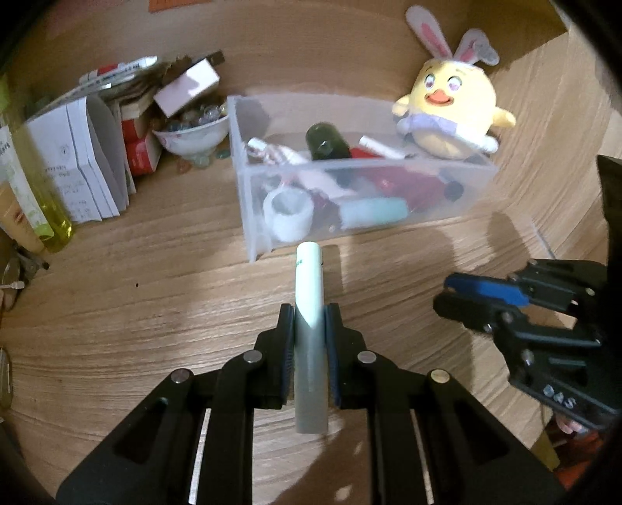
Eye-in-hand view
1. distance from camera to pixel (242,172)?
11 centimetres
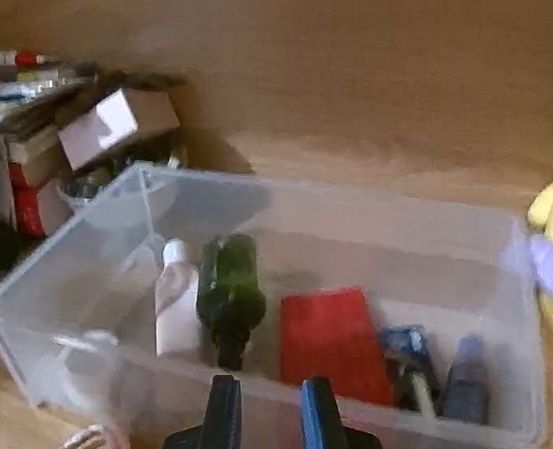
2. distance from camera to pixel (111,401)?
22 centimetres
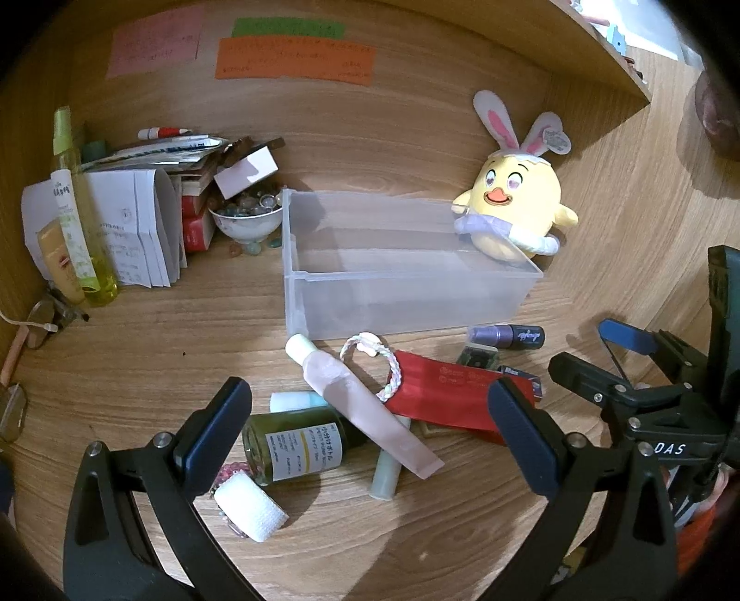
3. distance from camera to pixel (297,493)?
14 centimetres
